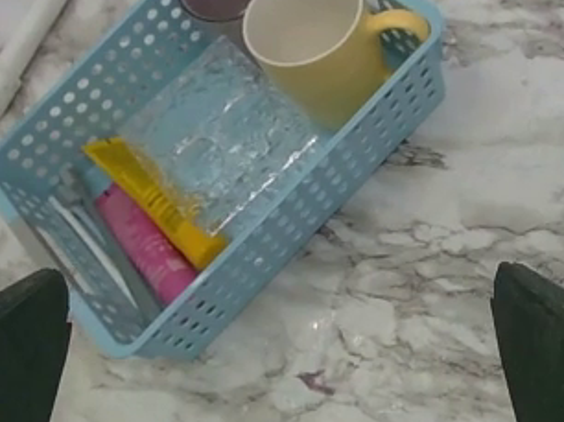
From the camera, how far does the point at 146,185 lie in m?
0.541

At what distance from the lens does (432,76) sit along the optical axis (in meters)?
0.473

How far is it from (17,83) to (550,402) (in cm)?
63.7

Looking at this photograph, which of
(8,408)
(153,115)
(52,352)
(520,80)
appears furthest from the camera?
(153,115)

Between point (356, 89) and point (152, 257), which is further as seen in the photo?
point (152, 257)

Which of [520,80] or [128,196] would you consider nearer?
[520,80]

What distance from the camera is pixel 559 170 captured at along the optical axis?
466 millimetres

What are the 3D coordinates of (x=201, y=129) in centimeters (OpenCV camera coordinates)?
(-6.3, -6.4, 57.2)

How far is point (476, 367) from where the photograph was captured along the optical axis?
0.442 meters

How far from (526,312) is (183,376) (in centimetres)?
41.3

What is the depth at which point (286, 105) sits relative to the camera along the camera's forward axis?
554 mm

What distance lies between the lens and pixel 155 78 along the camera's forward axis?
1.933ft

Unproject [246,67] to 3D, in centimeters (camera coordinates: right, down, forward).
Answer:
(-2.8, -11.5, 57.7)

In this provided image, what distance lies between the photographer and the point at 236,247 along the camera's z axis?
0.438 meters

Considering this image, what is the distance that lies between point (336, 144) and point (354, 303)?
0.369 ft

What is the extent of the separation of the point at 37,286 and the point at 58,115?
1.460 feet

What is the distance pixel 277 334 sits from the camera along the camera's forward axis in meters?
0.496

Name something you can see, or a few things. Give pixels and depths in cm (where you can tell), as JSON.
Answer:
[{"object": "blue basket", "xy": [321, 183], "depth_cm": 46.4}, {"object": "clear dish", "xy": [220, 137]}, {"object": "yellow tube", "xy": [152, 196], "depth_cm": 53.4}]
